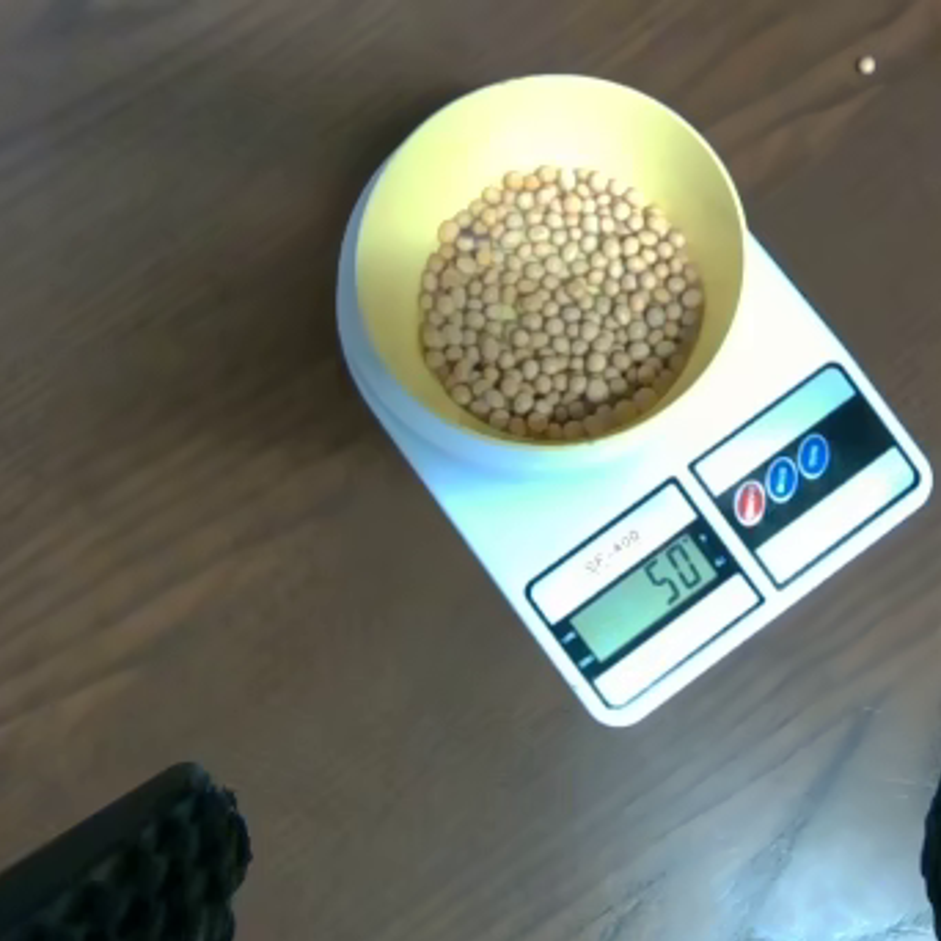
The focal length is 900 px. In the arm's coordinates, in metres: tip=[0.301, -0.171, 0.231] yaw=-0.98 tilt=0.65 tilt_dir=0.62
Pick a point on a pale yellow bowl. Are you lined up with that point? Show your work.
Pale yellow bowl: at (573, 122)
Where the gripper would land if it went straight down: (593, 717)
Gap right in the picture ≈ -0.007 m
Gap up in the picture ≈ 0.193 m
Picture right, in the arm's axes = (cos(yaw), sin(yaw)) = (cos(-0.98), sin(-0.98)) = (0.557, -0.830)
Picture up, in the arm's axes = (-sin(yaw), cos(yaw)) = (0.830, 0.557)
Move = gap right × picture right + gap up × picture up = -0.007 × (0.557, -0.830) + 0.193 × (0.830, 0.557) = (0.156, 0.113) m
New position = tip + move = (0.301, -0.171) + (0.156, 0.113) = (0.457, -0.058) m
Distance to move = √(0.156² + 0.113²) = 0.193 m
Lined up (within 0.02 m)? 0.193 ≥ 0.02, so no
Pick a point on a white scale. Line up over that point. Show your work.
White scale: at (647, 554)
Where the gripper would land if it went straight down: (593, 717)
Gap right in the picture ≈ 0.019 m
Gap up in the picture ≈ 0.057 m
Picture right, in the arm's axes = (cos(yaw), sin(yaw)) = (cos(-0.98), sin(-0.98)) = (0.557, -0.830)
Picture up, in the arm's axes = (-sin(yaw), cos(yaw)) = (0.830, 0.557)
Move = gap right × picture right + gap up × picture up = 0.019 × (0.557, -0.830) + 0.057 × (0.830, 0.557) = (0.058, 0.016) m
New position = tip + move = (0.301, -0.171) + (0.058, 0.016) = (0.359, -0.155) m
Distance to move = √(0.058² + 0.016²) = 0.060 m
Already lined up (within 0.02 m)? 0.060 ≥ 0.02, so no
